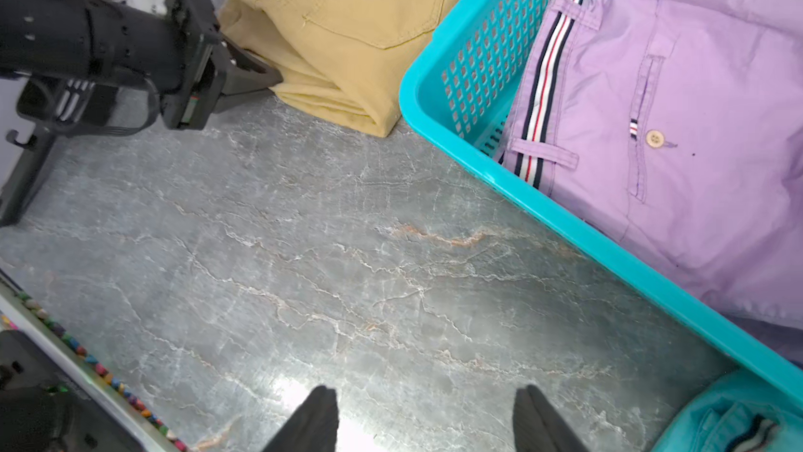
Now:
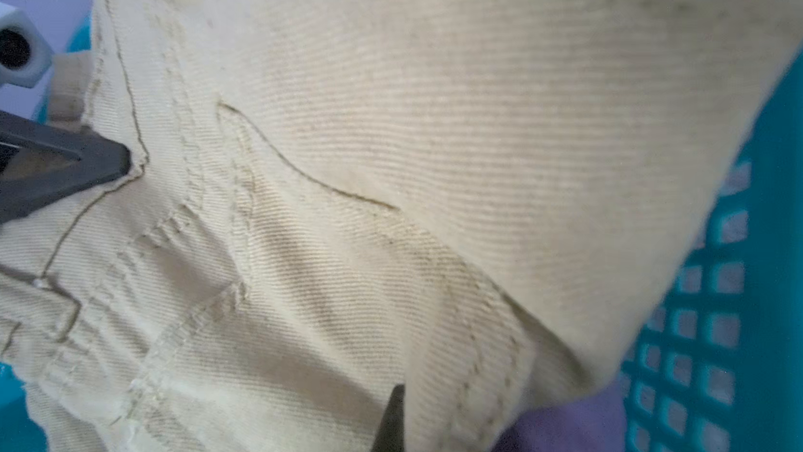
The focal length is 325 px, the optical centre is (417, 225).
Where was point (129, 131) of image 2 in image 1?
out of view
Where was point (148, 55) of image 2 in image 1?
out of view
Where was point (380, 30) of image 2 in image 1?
out of view
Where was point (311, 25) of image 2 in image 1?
out of view
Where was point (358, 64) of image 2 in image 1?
out of view
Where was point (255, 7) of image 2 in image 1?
out of view
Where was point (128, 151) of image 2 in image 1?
out of view
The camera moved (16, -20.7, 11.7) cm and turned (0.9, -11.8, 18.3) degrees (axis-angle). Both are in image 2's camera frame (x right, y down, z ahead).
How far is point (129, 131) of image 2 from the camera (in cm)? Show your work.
In image 1: out of view, so can't triangulate
Estimated depth ≈ 14.1 cm
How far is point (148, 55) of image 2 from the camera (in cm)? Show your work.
In image 1: out of view, so can't triangulate
Estimated depth ≈ 12.0 cm
